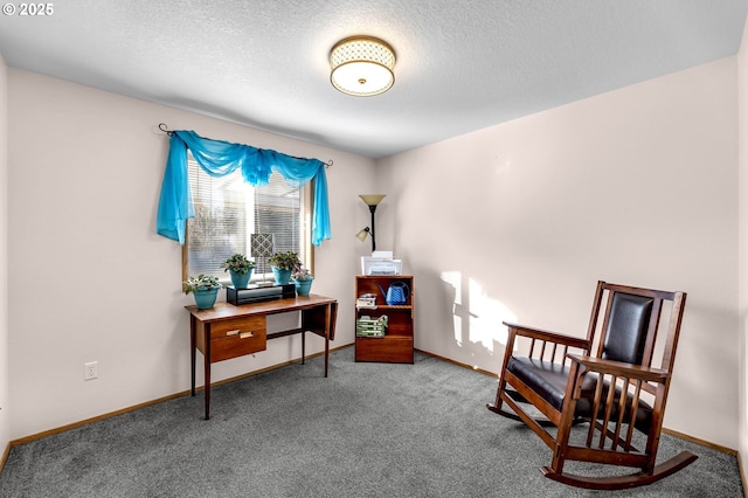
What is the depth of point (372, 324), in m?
3.387
